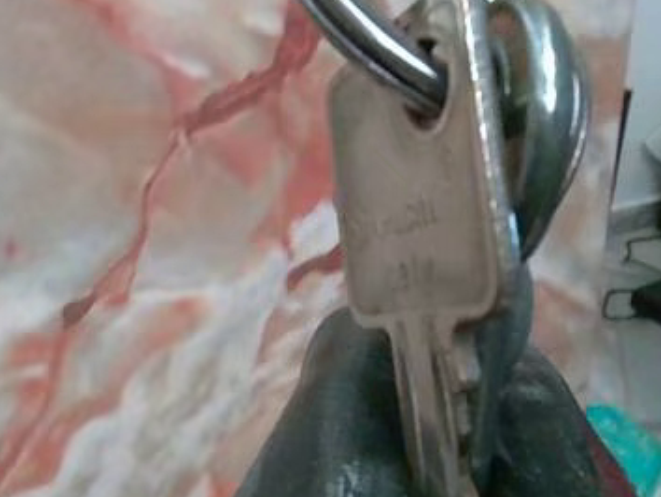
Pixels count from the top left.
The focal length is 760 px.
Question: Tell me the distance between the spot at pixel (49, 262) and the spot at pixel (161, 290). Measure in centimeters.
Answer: About 3.9 centimeters apart.

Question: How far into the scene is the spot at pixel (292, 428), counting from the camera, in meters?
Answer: Somewhere near 0.066 meters.

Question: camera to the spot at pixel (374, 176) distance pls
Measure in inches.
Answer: 2.9 inches or so.

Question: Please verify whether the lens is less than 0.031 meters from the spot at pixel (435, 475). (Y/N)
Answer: N

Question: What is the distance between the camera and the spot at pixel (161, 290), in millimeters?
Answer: About 265 millimeters from the camera.

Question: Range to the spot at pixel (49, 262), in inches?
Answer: It's roughly 9.6 inches from the lens.

